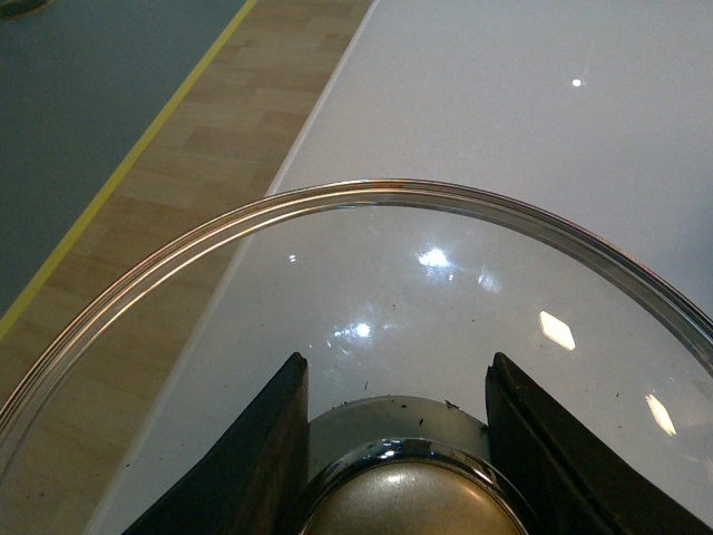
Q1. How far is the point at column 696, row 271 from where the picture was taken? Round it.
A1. 31cm

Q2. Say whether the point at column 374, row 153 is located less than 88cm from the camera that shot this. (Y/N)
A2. Y

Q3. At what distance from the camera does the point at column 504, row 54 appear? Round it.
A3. 48cm

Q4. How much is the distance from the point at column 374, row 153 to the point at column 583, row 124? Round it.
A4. 19cm

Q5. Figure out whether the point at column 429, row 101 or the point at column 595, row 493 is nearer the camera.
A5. The point at column 595, row 493

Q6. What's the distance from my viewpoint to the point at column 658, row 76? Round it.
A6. 43cm

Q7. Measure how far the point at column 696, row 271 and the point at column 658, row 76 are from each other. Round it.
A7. 23cm

